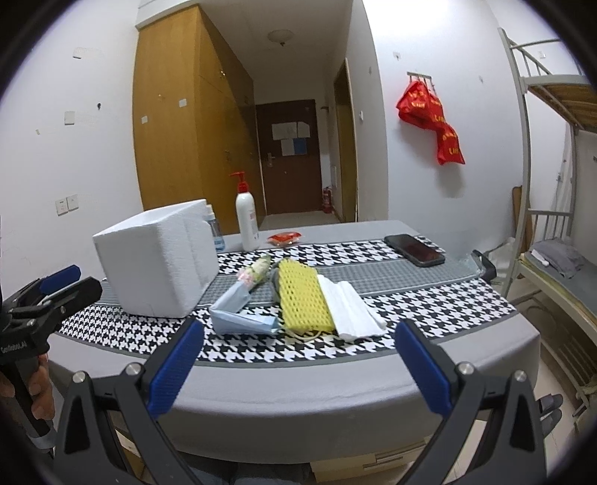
What is the depth value of the white folded cloth at (353, 310) (centimeters)? A rough figure will do. -> Somewhere near 30 centimeters.
How far from the grey table at (299, 388) is the red packet at (284, 237) (centimeters)? A rough figure will do. -> The distance is about 42 centimeters.
For this image, determine the depth of the light blue folded mask at (243, 317). Report lengths in centimeters. A rough figure will do. -> Estimated at 27 centimeters.
Of the white pump bottle at (247, 220) and the white foam box at (157, 261), is the latter farther from the camera? -> no
